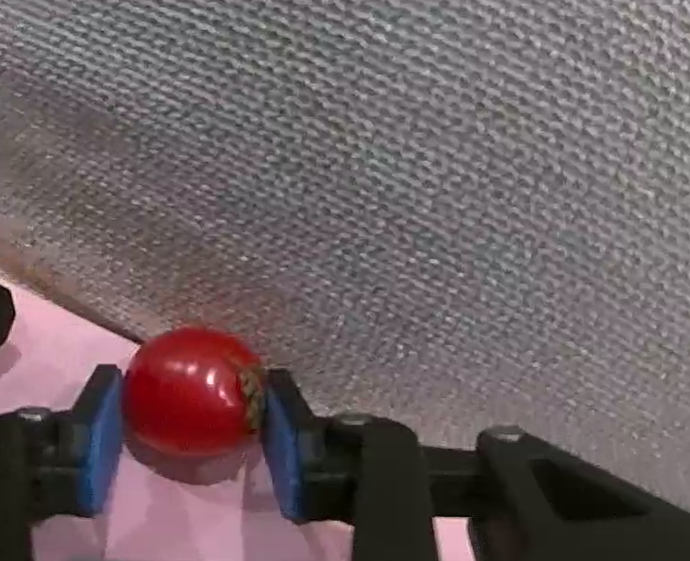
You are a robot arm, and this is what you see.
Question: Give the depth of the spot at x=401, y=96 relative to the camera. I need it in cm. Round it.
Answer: about 11 cm

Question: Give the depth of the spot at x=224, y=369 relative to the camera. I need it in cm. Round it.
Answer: about 13 cm

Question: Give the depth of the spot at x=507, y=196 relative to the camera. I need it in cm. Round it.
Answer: about 12 cm

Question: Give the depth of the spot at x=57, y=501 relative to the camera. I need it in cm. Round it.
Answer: about 9 cm

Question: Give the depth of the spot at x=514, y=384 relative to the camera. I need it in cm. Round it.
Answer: about 14 cm

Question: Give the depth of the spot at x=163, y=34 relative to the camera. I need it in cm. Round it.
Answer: about 12 cm

